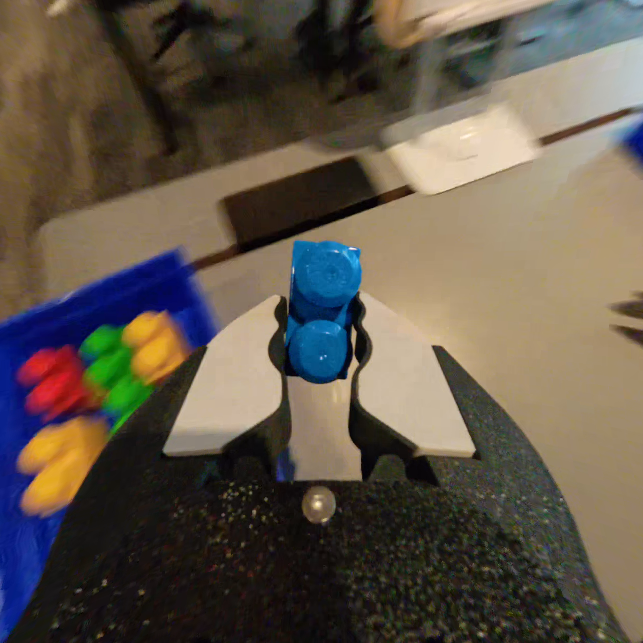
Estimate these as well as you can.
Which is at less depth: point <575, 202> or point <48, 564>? Point <48, 564>.
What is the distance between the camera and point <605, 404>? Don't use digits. Three hundred forty millimetres.
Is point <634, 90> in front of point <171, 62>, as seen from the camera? Yep.
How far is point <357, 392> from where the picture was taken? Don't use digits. Seventy-eight millimetres.
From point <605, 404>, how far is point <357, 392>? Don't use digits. Four hundred forty-four millimetres.
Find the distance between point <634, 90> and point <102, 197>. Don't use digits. One thousand nine hundred sixty-four millimetres.
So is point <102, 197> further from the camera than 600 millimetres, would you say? Yep.
